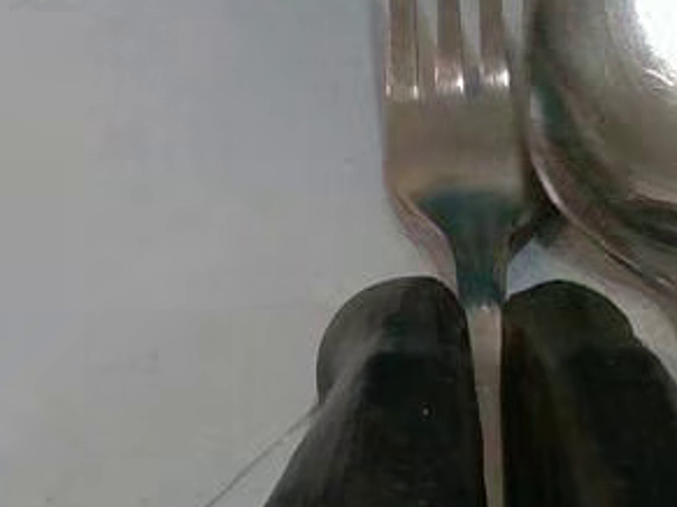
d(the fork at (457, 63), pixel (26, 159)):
6.4 cm
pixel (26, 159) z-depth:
14.1 cm
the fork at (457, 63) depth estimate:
13.2 cm
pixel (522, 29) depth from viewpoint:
12.3 cm
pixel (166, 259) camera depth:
12.3 cm
